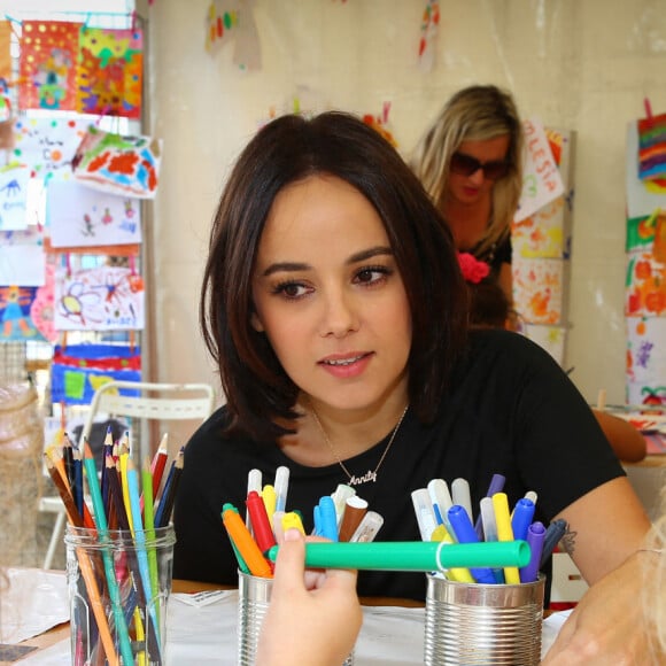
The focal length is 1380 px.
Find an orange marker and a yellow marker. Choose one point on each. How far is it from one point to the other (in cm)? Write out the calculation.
Orange marker: pixel (246, 544), depth ≈ 85.8 cm
Yellow marker: pixel (504, 532), depth ≈ 84.7 cm
Difference across the image ≈ 15.9 cm
Depth difference = 85.8 - 84.7 = 1.1 cm
Straight-line distance = √(difference across the image² + depth difference²) = √(15.9² + 1.1²) = 15.9 cm
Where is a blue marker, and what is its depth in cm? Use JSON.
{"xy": [467, 537], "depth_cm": 82.9}
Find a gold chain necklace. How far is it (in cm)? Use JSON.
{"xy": [370, 472], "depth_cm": 130.4}
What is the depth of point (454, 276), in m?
1.327
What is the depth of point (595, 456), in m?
1.208
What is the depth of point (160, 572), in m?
0.899
